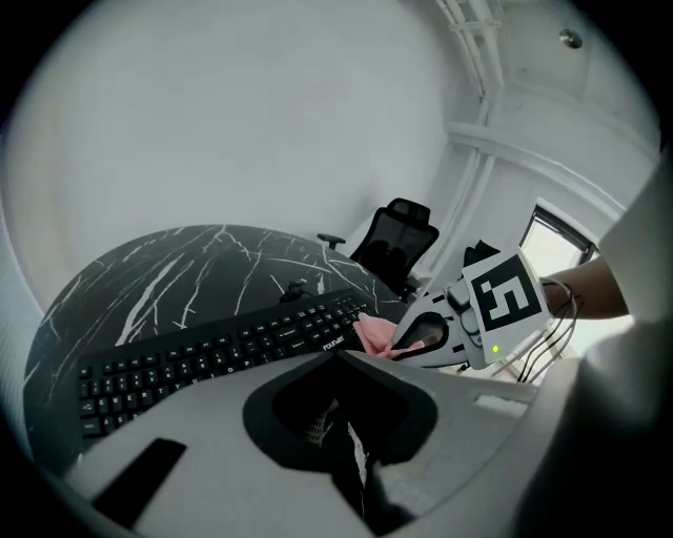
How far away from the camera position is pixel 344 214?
1099mm

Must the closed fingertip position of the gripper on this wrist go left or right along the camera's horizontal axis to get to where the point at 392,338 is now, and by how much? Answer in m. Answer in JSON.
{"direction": "right", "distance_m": 0.073}

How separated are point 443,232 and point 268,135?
1.846m

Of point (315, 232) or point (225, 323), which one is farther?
point (315, 232)

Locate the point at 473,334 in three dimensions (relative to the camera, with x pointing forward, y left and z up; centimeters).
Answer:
(12.7, -14.2, -6.7)

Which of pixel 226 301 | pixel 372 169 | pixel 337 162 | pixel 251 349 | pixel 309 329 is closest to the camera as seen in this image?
pixel 251 349

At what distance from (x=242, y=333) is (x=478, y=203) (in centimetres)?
214.5

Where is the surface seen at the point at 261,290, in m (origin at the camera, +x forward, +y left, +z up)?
(0.292, 0.146, -0.041)

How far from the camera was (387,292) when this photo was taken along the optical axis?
432mm

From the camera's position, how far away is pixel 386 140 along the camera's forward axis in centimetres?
91.8

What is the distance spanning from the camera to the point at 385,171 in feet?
3.537

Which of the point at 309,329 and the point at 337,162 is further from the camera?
the point at 337,162

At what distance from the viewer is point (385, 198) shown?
123.3cm

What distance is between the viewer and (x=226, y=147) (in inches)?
20.27

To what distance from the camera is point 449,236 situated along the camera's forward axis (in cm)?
154.9

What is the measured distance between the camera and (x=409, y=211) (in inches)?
42.60

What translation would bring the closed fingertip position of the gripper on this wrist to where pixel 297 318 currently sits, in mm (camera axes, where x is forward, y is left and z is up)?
(112, 65, -18)

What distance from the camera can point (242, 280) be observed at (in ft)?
0.981

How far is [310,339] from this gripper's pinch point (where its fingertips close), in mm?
111

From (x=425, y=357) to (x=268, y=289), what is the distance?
288 mm

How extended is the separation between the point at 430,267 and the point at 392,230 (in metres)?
0.950

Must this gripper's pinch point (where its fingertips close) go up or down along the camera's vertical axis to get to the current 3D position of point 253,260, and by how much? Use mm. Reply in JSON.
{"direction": "up", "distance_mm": 78}

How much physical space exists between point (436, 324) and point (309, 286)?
0.259 meters

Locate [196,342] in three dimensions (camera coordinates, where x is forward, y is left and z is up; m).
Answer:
(0.136, 0.159, -0.082)

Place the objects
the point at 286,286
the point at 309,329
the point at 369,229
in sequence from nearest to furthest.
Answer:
1. the point at 309,329
2. the point at 286,286
3. the point at 369,229

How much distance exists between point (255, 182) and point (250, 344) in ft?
2.592

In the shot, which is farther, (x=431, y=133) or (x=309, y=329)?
(x=431, y=133)
